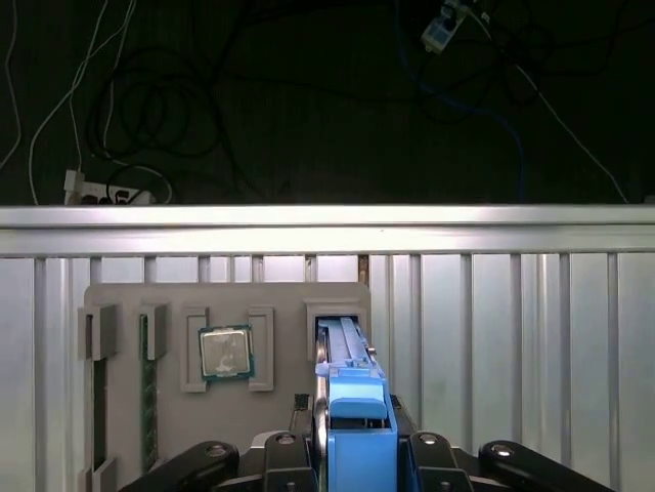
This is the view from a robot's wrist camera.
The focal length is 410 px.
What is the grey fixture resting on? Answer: The ribbed metal table
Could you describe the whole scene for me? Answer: A grey moulded fixture sits on a silvery ribbed table, holding a square chip, a narrow green board and a blue part near the black gripper. Past the table's edge is a dark floor with loose black, white and blue cables and a white power strip.
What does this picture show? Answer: A robot gripper's view of a ribbed metal table with a grey fixture holding computer parts, with loose cables on the dark floor beyond.
Can you measure the point at pixel (347,354) to the square green-rimmed processor chip at pixel (226,354)? Reply in plain English. Answer: The distance is about 0.14 m.
Say how far the grey moulded fixture tray at pixel (277,297) is from the point at (269,176). Reply in plain English. Answer: 0.90 m or so.
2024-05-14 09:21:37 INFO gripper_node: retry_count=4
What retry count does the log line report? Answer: The log line reports a retry count of 4.
Give me the depth of the grey moulded fixture tray at pixel (277,297). Reply in plain English. Answer: Somewhere near 0.30 m.
